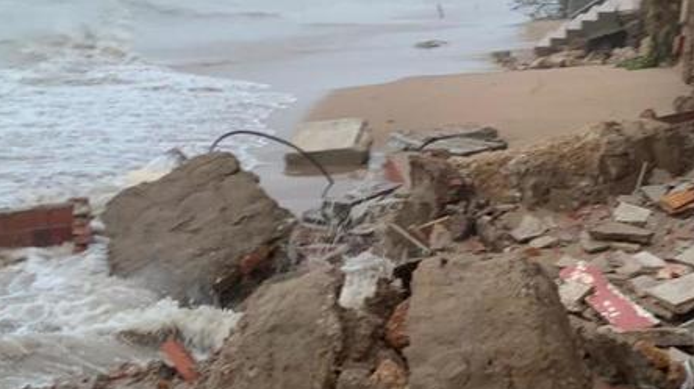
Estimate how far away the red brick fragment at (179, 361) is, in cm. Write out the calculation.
Edges: (164, 340), (197, 378)
Physical span ≈ 25.8 cm
Span in pixels = √((197 − 164)² + (378 − 340)²) = 50 px
Focal length ≈ 1020 px
Depth = focal length × physical span / span in pixels = 1020 × 25.8 / 50 = 526.3 cm
